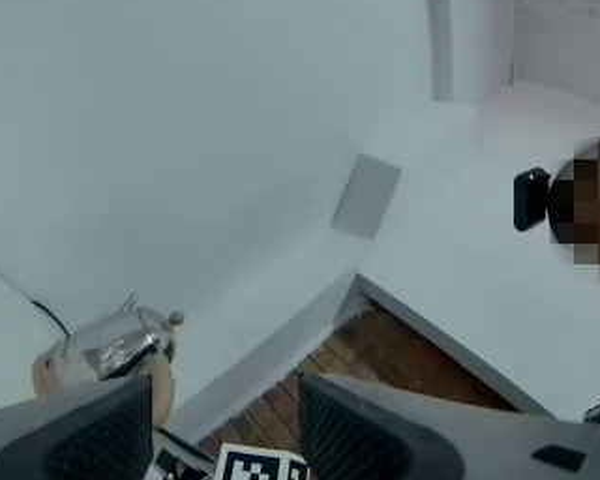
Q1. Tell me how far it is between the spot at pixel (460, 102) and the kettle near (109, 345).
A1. 132.6 cm

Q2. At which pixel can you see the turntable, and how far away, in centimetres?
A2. This photo doesn't show any turntable.

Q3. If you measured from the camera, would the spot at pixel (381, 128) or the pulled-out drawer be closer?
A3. I don't see any pulled-out drawer in this image.

